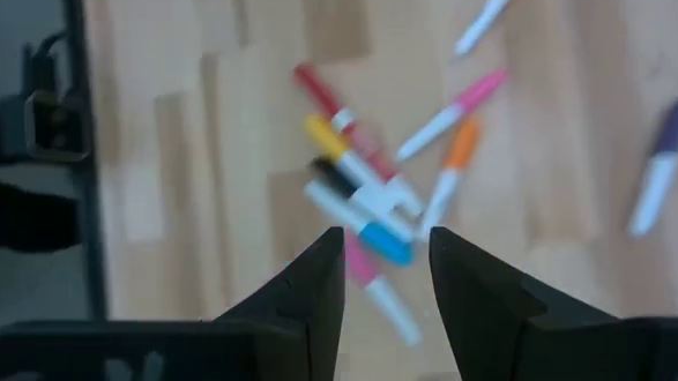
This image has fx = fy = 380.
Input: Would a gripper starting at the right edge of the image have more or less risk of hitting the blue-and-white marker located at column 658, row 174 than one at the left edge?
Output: more
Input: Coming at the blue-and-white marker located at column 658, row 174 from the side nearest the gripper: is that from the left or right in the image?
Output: left
